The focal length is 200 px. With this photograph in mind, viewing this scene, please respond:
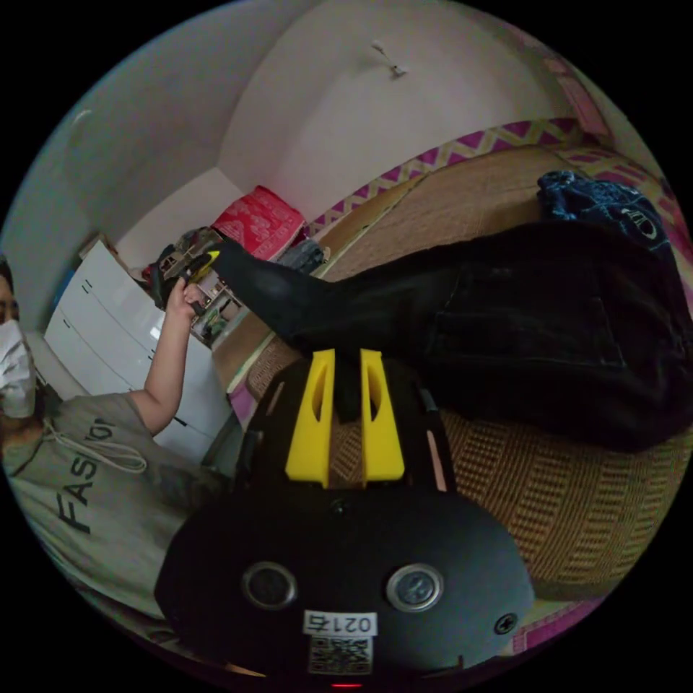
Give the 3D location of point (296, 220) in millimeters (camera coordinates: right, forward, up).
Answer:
(-774, 2657, 1968)

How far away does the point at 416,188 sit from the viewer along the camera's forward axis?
1.051 m

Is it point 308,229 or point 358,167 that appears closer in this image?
point 358,167

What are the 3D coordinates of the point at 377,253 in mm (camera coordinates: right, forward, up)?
(98, 623, 324)

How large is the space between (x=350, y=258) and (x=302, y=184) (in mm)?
2415

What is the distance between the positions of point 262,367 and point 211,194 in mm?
3530

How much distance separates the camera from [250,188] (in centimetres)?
246.6

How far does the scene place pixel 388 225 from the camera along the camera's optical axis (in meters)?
0.785

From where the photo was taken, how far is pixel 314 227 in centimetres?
277.2

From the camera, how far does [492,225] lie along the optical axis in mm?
338

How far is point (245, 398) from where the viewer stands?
58.2cm

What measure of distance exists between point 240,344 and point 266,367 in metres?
0.544

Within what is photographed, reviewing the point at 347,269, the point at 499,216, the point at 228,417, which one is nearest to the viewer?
the point at 499,216

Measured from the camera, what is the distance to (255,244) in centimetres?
250.3

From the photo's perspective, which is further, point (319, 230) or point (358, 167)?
point (319, 230)

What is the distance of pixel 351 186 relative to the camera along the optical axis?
1924 millimetres

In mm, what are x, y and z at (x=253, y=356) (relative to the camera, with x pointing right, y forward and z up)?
(-368, 747, -16)

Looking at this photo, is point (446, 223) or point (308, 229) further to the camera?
point (308, 229)

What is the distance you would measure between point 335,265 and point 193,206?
3211 mm

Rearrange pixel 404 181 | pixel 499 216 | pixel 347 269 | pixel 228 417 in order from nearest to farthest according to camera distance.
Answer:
pixel 499 216 → pixel 347 269 → pixel 404 181 → pixel 228 417

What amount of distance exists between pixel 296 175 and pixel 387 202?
1.793 meters

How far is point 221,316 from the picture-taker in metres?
2.721

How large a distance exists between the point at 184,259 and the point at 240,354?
2527 millimetres
